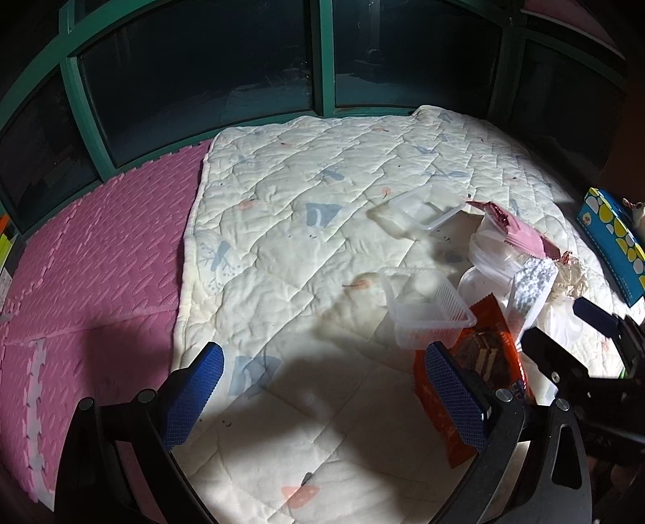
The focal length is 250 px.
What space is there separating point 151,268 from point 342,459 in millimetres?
273

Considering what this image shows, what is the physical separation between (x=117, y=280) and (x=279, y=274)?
0.21 m

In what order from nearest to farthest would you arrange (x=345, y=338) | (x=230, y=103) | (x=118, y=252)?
1. (x=345, y=338)
2. (x=118, y=252)
3. (x=230, y=103)

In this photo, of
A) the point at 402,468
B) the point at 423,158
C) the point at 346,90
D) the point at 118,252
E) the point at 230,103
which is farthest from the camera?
the point at 346,90

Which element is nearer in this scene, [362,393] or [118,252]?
[362,393]

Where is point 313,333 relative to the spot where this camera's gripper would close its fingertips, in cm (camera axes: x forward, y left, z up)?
(6.9, 0.7, -1.4)

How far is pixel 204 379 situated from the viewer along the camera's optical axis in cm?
9.0

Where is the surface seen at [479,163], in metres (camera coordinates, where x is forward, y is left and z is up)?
(0.382, -0.309, 0.217)

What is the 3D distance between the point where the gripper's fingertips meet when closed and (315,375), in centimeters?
6.4

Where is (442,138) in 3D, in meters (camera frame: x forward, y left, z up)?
(0.449, -0.272, 0.306)

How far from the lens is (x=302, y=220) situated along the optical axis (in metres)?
0.28

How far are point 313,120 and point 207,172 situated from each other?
277mm

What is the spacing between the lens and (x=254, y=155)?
391 millimetres

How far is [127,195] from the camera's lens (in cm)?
36.9

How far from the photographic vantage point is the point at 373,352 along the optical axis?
0.616ft

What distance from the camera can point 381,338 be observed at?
0.19 m

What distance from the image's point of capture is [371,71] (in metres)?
0.46

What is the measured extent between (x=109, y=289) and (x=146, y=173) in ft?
1.09

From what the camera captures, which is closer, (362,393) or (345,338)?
(362,393)

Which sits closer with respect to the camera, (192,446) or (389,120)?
(192,446)

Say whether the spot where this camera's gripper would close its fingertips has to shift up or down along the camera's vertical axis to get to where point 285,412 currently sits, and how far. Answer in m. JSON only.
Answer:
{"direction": "down", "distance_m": 0.066}

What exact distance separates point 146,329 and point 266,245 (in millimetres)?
156

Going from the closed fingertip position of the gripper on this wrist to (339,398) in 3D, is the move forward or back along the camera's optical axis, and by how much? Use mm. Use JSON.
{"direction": "forward", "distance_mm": 36}

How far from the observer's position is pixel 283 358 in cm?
18.7

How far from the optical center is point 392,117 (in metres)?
0.52

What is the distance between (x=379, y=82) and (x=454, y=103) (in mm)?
273

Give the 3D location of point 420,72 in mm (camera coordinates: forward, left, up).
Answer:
(469, -268, 549)
